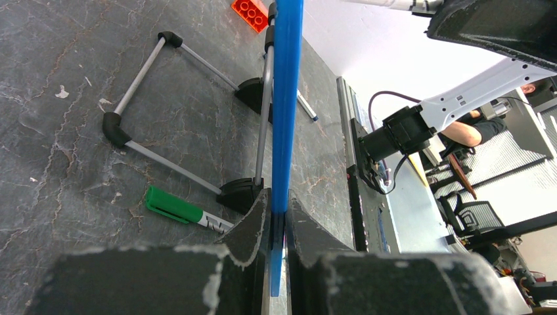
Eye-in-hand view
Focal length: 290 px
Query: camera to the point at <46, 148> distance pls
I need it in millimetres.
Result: 160
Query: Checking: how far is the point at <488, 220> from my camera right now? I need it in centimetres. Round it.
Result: 282
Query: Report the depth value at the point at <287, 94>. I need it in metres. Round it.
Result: 0.07
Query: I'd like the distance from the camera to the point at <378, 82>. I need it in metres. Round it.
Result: 0.85
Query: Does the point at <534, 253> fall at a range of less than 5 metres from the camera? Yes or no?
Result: yes
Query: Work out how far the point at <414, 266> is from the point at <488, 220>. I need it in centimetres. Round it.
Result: 351
